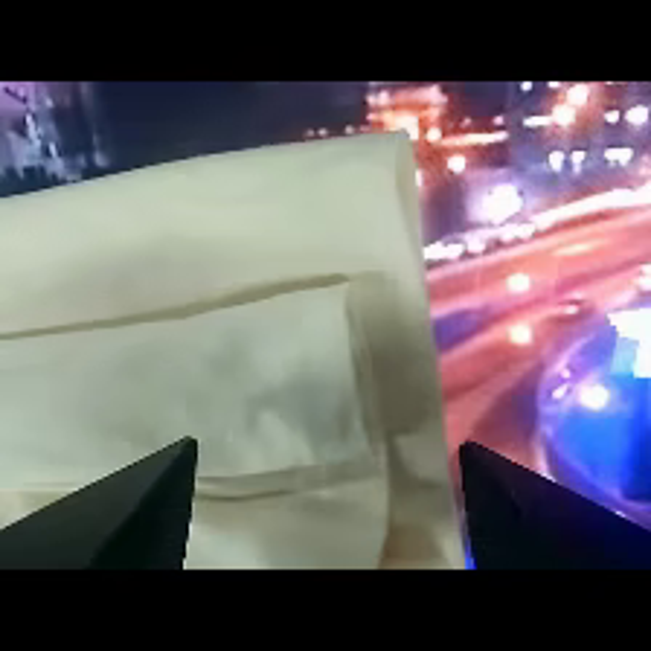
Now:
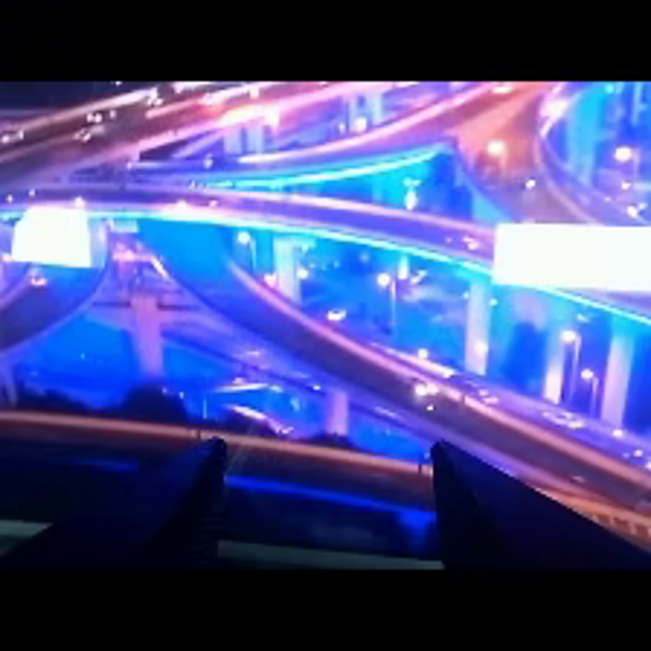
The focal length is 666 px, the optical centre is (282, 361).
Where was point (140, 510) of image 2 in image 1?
on the gripper
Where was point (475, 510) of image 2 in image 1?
on the gripper
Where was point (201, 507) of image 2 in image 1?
on the gripper
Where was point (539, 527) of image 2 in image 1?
on the gripper
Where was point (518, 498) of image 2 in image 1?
on the gripper
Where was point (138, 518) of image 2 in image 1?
on the gripper
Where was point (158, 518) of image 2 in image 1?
on the gripper
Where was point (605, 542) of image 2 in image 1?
on the gripper
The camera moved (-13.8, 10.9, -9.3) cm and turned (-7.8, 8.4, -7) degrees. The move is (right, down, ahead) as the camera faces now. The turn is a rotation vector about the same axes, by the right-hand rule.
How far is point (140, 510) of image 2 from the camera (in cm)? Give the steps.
In image 1: it moves with the camera, so can't triangulate
Estimated depth ≈ 12.3 cm
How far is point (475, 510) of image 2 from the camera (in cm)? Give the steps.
In image 1: it moves with the camera, so can't triangulate
Estimated depth ≈ 13.3 cm
